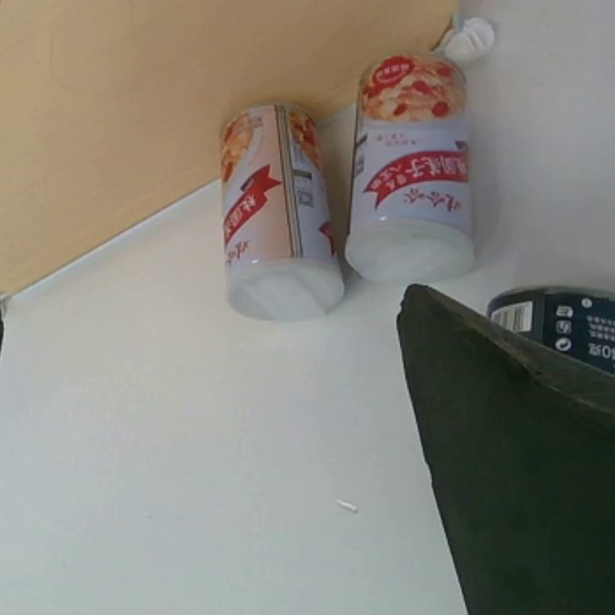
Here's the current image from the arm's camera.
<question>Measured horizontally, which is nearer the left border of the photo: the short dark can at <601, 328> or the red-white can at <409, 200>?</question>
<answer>the red-white can</answer>
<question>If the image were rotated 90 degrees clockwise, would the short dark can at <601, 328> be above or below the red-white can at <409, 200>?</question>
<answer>below</answer>
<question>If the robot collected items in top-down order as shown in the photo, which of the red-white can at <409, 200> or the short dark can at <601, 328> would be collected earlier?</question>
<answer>the red-white can</answer>
